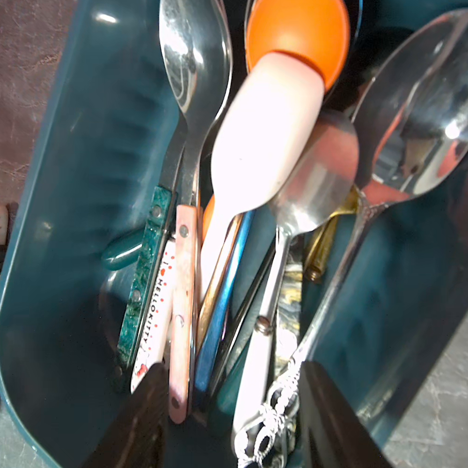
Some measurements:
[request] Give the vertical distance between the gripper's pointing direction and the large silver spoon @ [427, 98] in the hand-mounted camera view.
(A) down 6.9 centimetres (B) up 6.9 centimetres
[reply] B
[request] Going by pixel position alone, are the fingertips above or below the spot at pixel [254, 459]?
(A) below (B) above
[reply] B
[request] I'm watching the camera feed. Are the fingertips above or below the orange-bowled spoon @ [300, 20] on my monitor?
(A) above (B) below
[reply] B
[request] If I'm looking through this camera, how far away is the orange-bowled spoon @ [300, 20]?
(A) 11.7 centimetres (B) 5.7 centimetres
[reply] A
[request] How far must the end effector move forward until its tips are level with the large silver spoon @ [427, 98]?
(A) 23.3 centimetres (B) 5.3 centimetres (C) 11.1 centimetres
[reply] B
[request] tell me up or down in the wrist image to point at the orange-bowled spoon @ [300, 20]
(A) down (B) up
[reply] B
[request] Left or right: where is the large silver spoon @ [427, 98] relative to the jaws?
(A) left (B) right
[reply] B
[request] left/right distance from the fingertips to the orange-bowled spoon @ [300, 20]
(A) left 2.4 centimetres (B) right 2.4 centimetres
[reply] B
